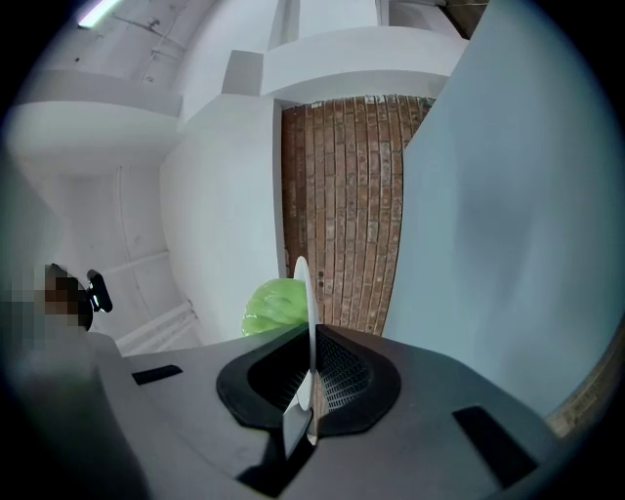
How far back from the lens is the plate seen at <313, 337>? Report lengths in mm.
97 millimeters.
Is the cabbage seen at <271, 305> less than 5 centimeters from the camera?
No.
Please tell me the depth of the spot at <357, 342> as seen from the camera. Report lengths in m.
0.075 meters.
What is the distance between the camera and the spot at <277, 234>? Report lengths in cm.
79.5 centimeters.
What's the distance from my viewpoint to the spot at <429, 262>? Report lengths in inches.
14.3 inches.
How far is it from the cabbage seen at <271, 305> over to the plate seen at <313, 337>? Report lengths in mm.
42 millimeters.
